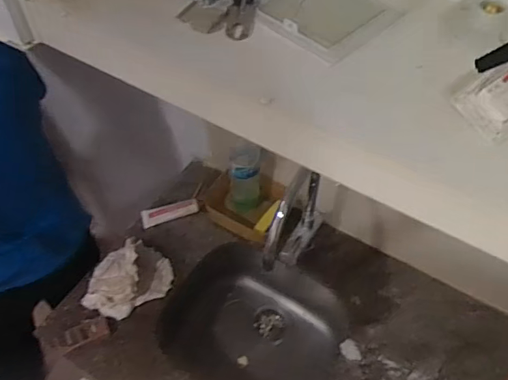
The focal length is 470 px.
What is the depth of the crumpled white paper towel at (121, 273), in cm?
109.0
